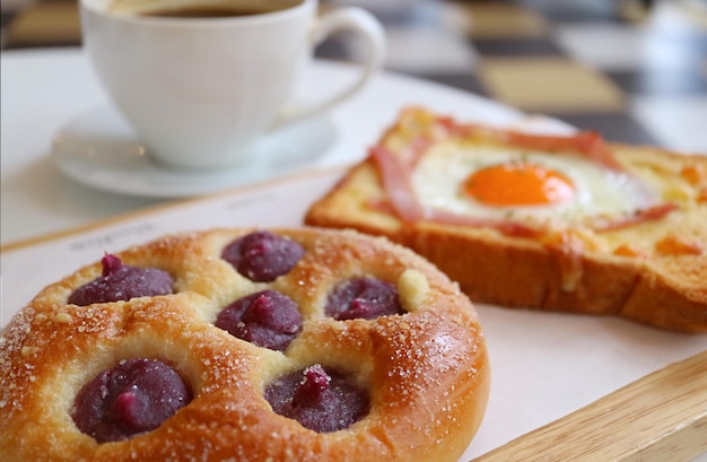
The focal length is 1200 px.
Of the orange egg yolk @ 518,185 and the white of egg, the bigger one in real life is the white of egg.
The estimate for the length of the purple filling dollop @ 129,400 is 1.2 inches.
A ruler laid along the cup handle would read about 2.4 inches.
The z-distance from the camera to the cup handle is 20.0 inches.
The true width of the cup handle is 1.2 inches.
